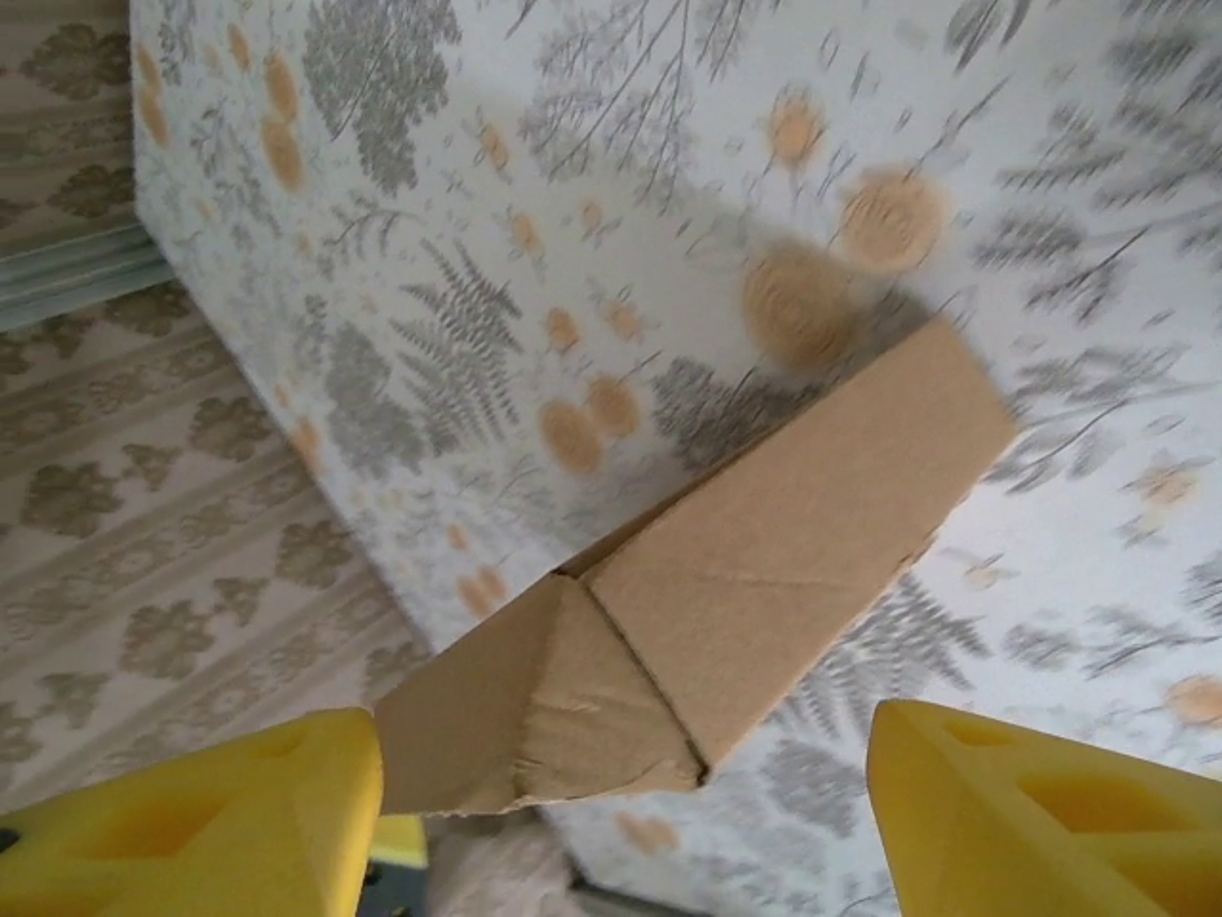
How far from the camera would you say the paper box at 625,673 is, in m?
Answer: Roughly 0.124 m from the viewpoint.
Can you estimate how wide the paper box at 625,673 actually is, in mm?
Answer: Something like 41 mm.
